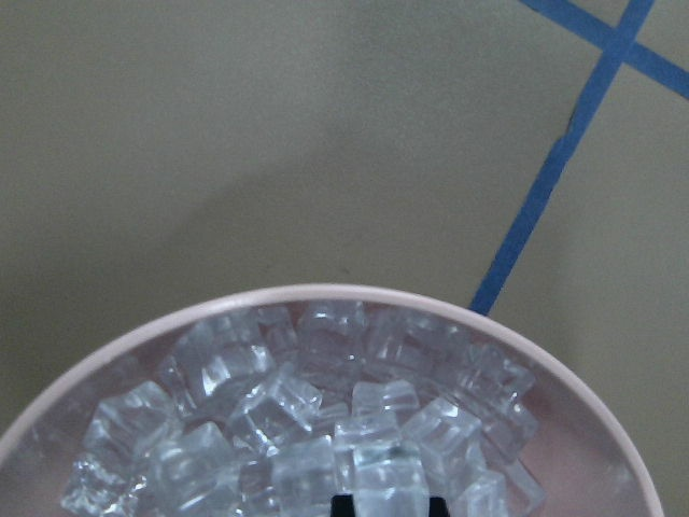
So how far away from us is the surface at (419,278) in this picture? 22.3 centimetres
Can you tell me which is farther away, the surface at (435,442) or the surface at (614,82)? the surface at (614,82)
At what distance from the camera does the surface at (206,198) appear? 21.2 centimetres
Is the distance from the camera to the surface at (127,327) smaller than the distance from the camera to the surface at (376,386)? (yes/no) no
